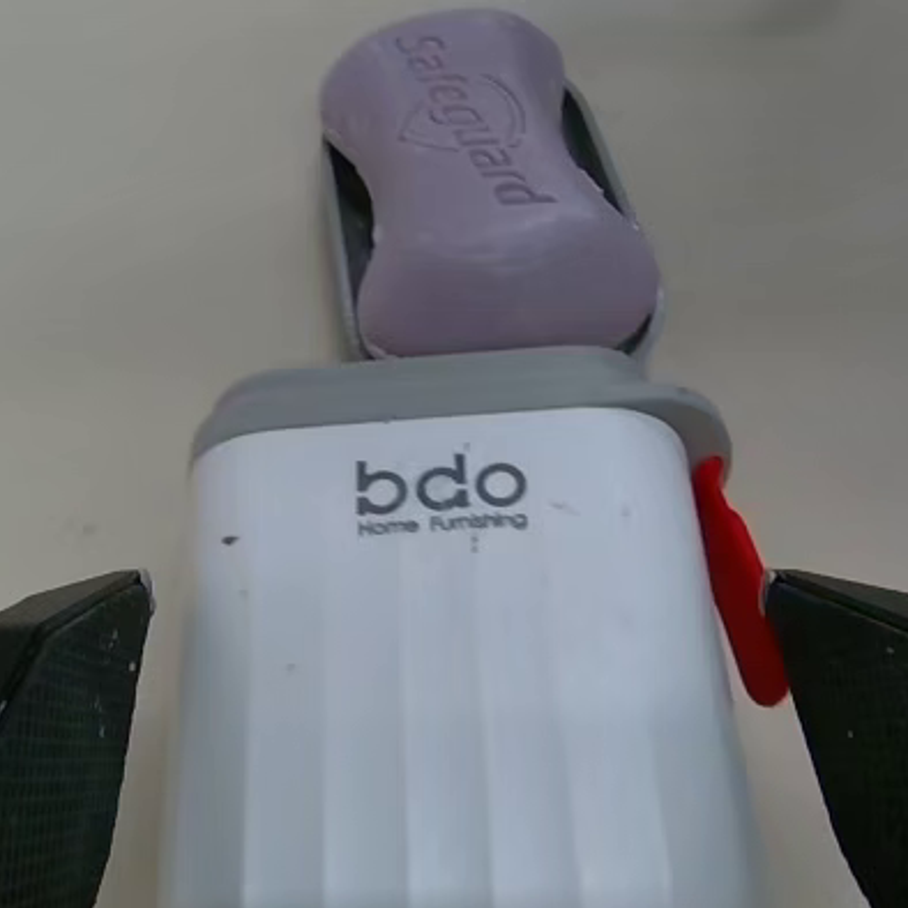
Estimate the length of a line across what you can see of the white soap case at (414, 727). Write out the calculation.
Physical span ≈ 5.5 cm
Opposite edges: (180, 727), (731, 727)
Span in the image = 731 - 180 = 551 px
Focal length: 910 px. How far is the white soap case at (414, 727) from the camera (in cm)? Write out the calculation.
Depth = focal length · physical span / span in the image = 910 · 5.5 / 551 = 9.1 cm
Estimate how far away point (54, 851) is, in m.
0.07
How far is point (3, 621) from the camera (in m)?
0.08
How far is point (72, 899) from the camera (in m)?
0.08
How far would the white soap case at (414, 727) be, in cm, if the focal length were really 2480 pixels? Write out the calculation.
Depth = focal length · physical span / span in the image = 2480 · 5.5 / 551 = 24.8 cm
